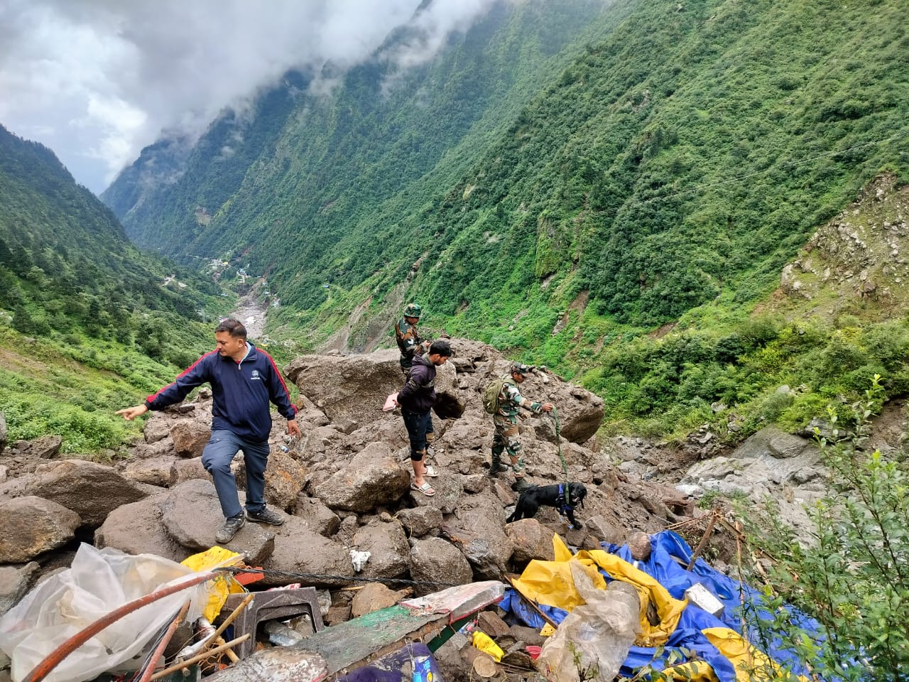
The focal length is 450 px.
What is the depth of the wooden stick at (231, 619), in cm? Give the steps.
Edges: (251, 593), (213, 639)
Real span: about 36.7 cm
Span in pixels = sqrt((251 - 213)^2 + (639 - 593)^2) = 60 px
Distance from the camera = focal length * real span / span in pixels = 450 * 36.7 / 60 = 275.2 cm
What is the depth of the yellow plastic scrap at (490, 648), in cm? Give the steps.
Edges: (472, 635), (503, 656)
Real span: about 29.4 cm
Span in pixels = sqrt((503 - 472)^2 + (656 - 635)^2) = 37 px
Distance from the camera = focal length * real span / span in pixels = 450 * 29.4 / 37 = 357.6 cm
